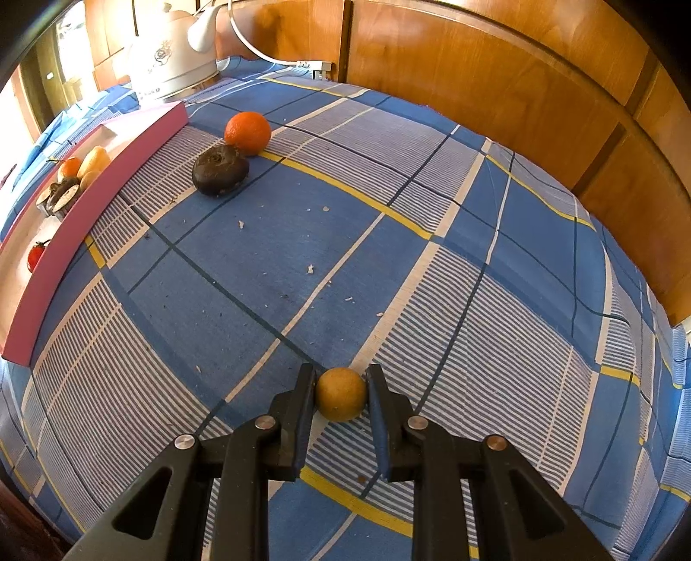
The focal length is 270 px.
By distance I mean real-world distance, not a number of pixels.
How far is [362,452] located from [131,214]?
0.230m

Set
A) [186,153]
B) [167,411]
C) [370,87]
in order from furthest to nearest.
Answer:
[370,87] → [186,153] → [167,411]

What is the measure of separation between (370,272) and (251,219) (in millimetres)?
85

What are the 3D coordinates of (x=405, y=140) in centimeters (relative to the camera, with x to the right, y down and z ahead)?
(6.3, -15.7, 21.9)

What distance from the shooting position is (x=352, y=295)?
0.469ft

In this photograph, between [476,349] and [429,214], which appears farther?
[429,214]

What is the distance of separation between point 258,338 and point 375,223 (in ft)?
0.336

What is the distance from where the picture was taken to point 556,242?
0.183 meters

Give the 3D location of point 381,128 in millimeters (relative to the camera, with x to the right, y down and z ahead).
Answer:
(42, -176, 226)

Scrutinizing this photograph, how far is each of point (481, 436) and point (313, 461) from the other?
0.287 feet

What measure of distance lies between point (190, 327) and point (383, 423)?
107 mm

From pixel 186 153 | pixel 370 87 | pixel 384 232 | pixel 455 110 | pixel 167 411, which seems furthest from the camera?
pixel 370 87

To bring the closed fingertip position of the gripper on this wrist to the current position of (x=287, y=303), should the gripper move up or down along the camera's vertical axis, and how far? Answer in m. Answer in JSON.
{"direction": "up", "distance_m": 0.035}

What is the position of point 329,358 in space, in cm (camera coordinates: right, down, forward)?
(-0.5, 2.8, 12.7)

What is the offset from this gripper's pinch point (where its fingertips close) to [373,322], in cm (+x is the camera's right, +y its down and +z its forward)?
(1.6, -2.6, 0.8)

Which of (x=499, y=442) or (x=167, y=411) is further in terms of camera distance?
(x=167, y=411)

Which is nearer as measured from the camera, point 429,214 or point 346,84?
point 429,214

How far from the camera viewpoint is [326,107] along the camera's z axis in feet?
0.791

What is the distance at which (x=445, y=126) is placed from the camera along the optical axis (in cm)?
24.0

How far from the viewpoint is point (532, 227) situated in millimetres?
186

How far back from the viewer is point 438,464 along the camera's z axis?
60mm

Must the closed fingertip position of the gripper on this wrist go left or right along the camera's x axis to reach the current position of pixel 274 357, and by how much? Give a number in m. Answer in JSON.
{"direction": "left", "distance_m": 0.033}

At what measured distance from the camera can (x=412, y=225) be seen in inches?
6.66

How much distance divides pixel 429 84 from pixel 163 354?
41.3 centimetres

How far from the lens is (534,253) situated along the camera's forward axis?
172 millimetres

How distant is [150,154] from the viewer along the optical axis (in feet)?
0.598

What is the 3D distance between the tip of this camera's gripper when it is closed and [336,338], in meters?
0.018
